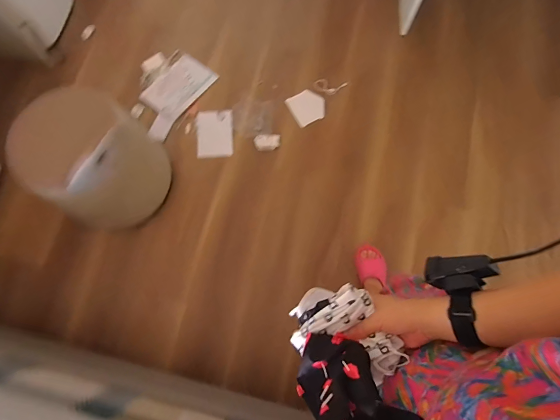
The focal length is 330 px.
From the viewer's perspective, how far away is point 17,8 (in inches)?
55.59

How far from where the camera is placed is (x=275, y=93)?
1522 mm

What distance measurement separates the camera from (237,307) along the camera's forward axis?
133.3 centimetres

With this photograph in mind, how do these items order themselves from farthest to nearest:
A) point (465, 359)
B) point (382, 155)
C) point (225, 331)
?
point (382, 155) > point (225, 331) > point (465, 359)

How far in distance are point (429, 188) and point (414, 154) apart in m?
0.161

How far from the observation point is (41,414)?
685mm

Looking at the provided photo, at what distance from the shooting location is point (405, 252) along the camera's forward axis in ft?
4.393

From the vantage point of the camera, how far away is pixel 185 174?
141.7cm

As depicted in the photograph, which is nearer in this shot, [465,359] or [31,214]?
[465,359]

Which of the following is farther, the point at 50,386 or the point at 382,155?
the point at 382,155

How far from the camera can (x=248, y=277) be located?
1365mm

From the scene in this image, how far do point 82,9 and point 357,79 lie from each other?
145.1 centimetres

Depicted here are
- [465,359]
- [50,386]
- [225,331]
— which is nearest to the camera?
[465,359]

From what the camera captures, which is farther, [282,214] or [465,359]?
[282,214]

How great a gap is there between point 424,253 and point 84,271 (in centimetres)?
128.3

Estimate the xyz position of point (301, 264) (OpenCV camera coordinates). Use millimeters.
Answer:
(87, 225, 1377)

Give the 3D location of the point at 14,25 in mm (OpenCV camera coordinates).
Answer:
(-1167, -813, 1462)

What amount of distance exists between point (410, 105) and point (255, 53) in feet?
2.482

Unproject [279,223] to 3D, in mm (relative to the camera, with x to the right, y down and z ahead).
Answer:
(-3, 59, 1412)

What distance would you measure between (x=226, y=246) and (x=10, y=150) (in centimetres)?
81.4

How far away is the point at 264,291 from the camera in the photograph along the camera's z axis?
1349mm

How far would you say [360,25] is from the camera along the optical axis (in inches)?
67.79

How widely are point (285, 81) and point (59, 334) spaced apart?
1.340m
